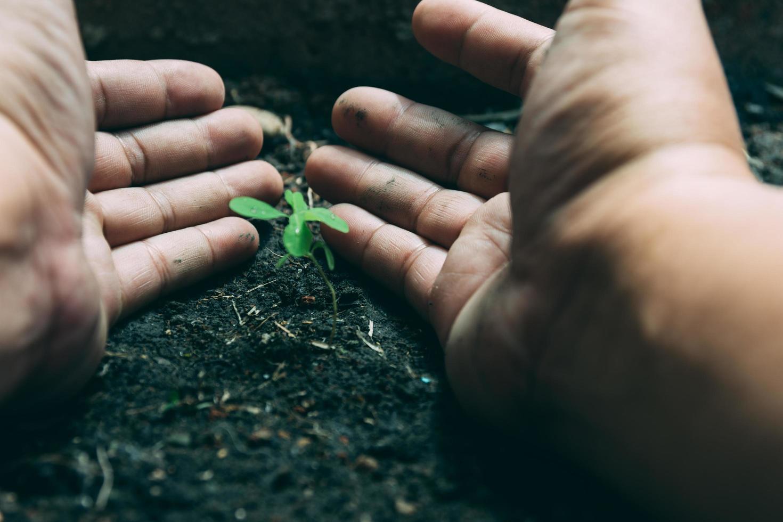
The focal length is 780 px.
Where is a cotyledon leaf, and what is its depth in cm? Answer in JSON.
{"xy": [254, 208], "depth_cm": 26.1}
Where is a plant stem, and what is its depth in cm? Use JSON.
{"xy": [333, 296], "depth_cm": 27.5}
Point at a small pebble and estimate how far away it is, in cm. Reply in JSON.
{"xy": [266, 121], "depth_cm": 35.6}
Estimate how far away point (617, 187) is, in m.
0.208
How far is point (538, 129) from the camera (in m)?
0.220
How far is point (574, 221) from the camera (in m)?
0.212
